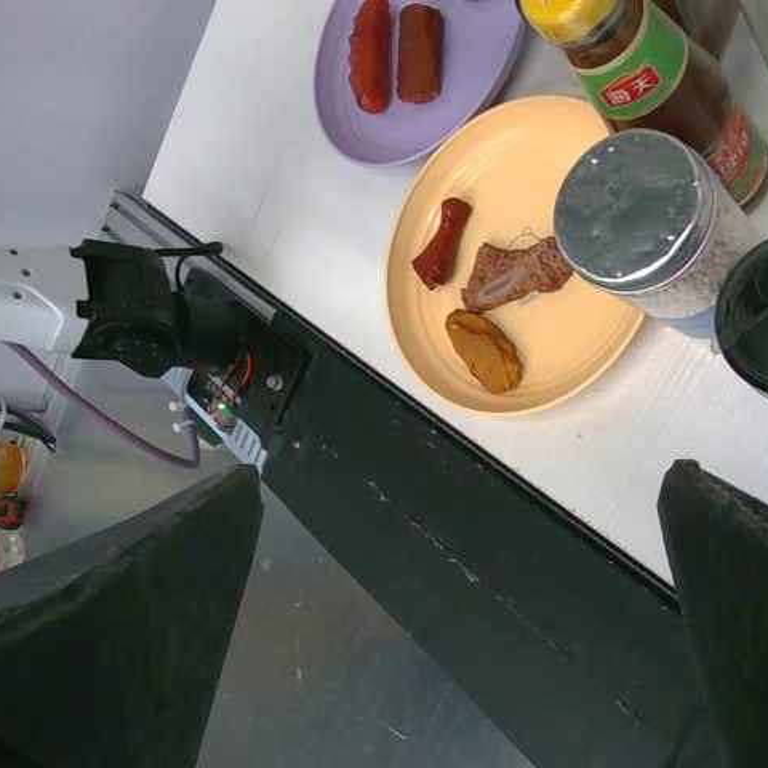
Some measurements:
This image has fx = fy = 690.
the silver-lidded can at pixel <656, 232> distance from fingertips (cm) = 13.3
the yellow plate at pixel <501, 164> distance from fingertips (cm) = 35.3
